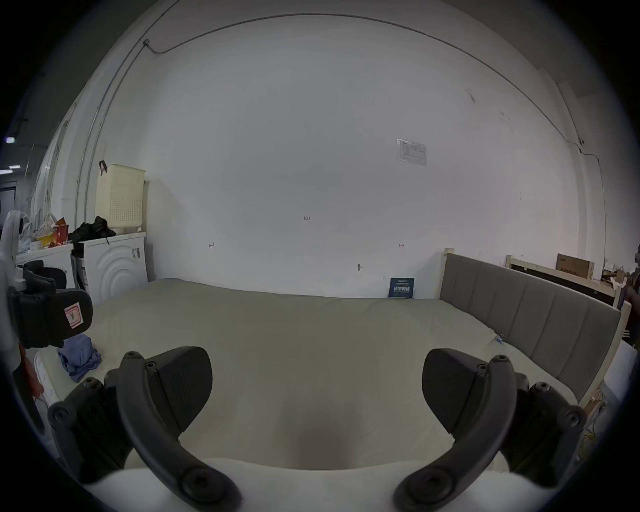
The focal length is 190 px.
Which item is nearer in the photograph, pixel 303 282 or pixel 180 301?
pixel 180 301

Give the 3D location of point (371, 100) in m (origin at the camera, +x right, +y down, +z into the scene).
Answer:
(0.358, -1.082, 0.992)

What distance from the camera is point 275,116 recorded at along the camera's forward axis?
1.017m

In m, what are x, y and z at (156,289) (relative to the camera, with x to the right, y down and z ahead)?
(-1.033, 0.208, 0.887)

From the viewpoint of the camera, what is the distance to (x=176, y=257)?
1.152 metres

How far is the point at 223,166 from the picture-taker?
106.7 centimetres

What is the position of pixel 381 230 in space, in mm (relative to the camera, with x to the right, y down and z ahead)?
(378, -159, 1132)

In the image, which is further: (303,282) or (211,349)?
(303,282)

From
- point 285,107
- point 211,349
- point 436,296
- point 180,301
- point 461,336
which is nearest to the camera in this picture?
point 211,349

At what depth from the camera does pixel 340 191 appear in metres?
1.097

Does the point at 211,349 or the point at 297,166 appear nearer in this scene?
the point at 211,349

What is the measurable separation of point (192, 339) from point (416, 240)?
130.8cm

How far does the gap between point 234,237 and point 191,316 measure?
586 millimetres

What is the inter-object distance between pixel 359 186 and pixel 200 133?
48.30 inches

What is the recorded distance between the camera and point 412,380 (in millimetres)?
430

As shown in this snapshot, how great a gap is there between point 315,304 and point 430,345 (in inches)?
24.16

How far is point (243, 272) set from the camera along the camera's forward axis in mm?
1164

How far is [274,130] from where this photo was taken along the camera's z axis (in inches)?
40.71

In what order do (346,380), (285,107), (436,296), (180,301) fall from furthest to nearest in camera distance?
(436,296) > (285,107) > (180,301) > (346,380)

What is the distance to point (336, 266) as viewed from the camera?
3.809 feet

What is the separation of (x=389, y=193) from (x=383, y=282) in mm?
566

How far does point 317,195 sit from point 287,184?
19.6cm

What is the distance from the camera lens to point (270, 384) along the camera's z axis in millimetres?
415
